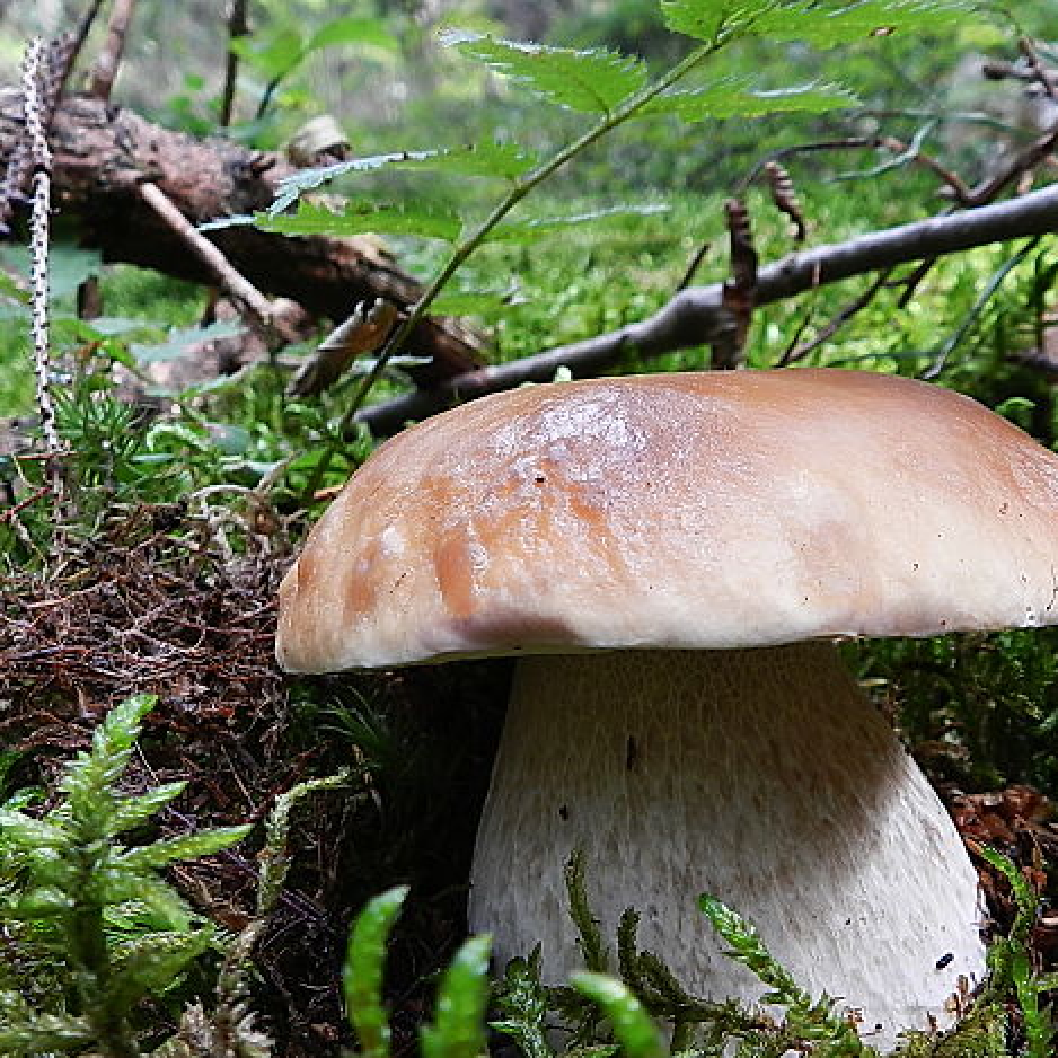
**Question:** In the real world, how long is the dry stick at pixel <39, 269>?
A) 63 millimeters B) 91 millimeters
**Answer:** B)

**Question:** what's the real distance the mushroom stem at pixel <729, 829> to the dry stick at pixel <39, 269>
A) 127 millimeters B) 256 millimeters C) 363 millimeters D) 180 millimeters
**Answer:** D)

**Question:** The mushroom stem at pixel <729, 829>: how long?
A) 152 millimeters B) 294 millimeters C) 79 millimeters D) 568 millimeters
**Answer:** C)

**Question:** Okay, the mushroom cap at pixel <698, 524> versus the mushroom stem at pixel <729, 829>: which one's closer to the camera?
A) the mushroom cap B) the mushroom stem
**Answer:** A)

